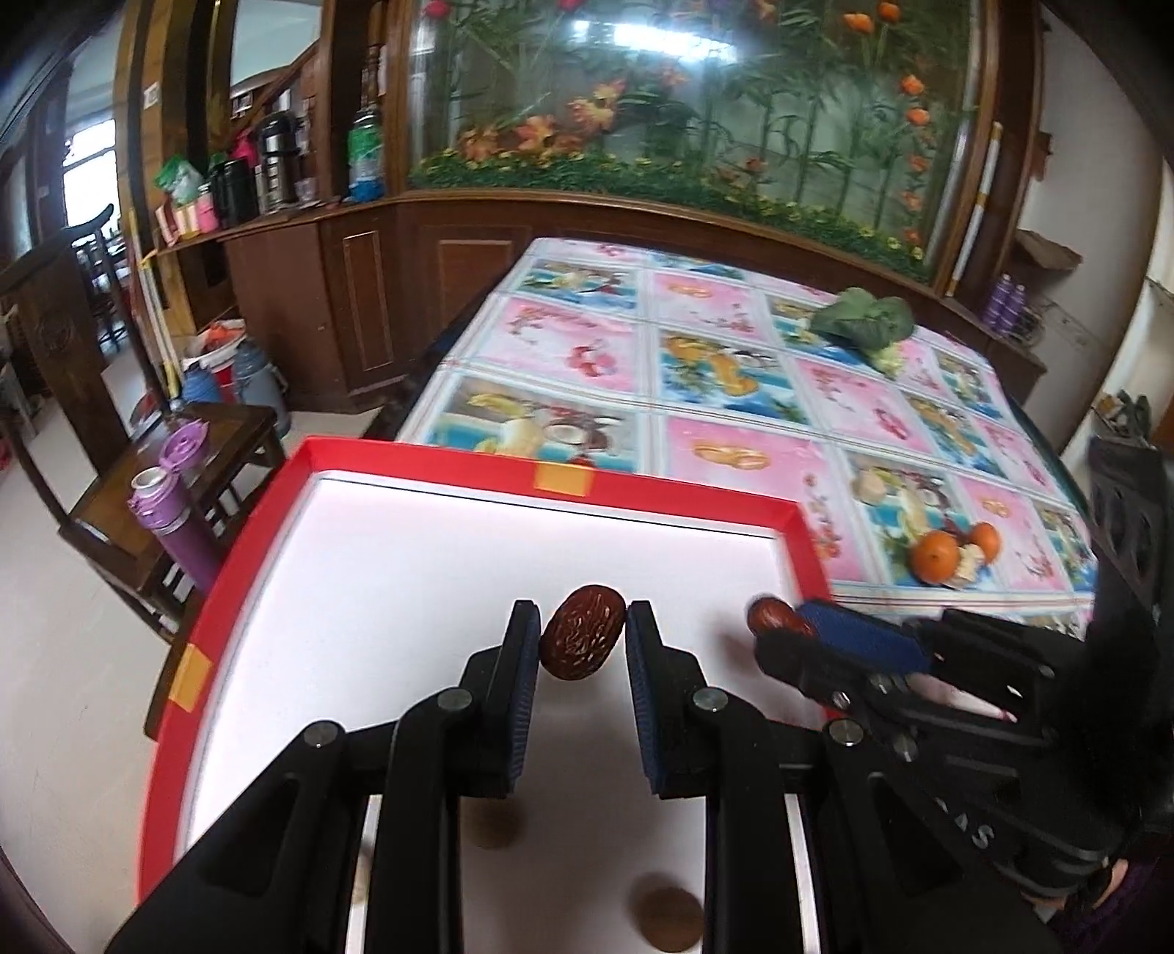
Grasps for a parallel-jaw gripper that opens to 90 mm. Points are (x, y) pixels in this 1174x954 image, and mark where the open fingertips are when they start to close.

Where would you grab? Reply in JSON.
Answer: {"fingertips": [[845, 488], [887, 498]]}

